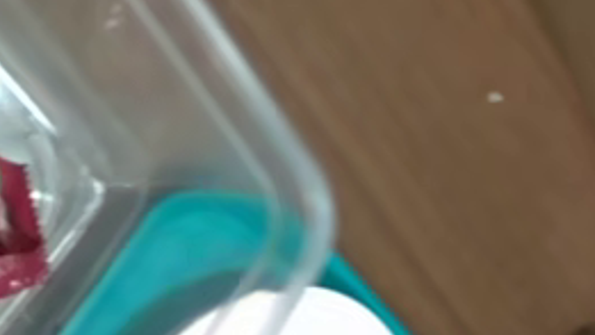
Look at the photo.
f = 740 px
[request] Guess how far point (181, 208) is from the lens.
[reply] 0.287 m
[request] What's the distance from my viewpoint to point (210, 199)?
[reply] 0.294 m
[request] What is the depth value of point (406, 199)?
[reply] 0.388 m
[request] Report the depth value at point (584, 320).
[reply] 0.511 m
[request] I want to know how far point (194, 165) is from the camera.
[reply] 0.294 m
